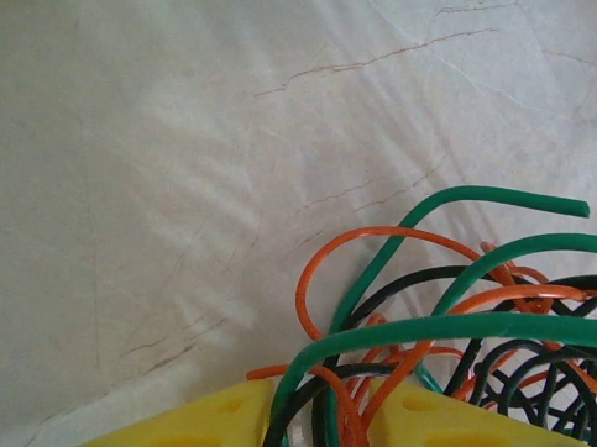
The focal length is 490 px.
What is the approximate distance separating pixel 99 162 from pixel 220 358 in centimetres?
4.4

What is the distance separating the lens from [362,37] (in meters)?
0.109

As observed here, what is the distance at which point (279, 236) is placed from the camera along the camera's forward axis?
0.335 ft

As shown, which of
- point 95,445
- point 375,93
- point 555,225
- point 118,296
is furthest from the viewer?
point 555,225

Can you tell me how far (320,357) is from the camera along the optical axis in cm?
7.4

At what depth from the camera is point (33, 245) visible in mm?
82

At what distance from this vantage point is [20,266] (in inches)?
3.21

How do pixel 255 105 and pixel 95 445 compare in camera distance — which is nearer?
pixel 95 445

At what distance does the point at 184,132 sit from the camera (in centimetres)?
9.2

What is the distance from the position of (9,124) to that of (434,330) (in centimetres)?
7.3

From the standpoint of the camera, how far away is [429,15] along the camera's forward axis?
0.117 m

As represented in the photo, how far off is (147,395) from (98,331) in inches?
0.62

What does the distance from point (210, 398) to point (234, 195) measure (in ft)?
0.125

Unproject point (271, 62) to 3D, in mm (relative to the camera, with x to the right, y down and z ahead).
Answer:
(-5, -33, 99)

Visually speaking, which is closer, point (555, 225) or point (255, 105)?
point (255, 105)

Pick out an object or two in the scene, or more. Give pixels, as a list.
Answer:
- cables [511,306]

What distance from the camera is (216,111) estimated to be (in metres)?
0.095

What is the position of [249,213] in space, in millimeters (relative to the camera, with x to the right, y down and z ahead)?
(-10, -2, 99)
